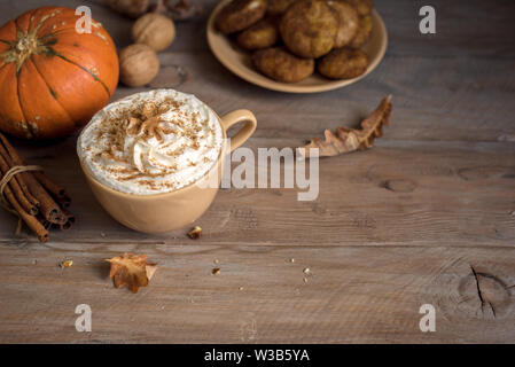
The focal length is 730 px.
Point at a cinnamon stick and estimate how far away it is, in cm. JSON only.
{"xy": [49, 185], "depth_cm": 56.3}
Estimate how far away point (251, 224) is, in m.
0.571
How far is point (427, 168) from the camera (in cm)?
61.3
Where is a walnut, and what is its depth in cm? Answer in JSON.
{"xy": [138, 65], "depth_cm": 64.0}
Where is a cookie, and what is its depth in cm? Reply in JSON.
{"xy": [282, 64], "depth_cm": 63.9}
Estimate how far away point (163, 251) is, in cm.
55.1
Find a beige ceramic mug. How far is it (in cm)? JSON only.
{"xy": [177, 200], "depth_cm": 50.6}
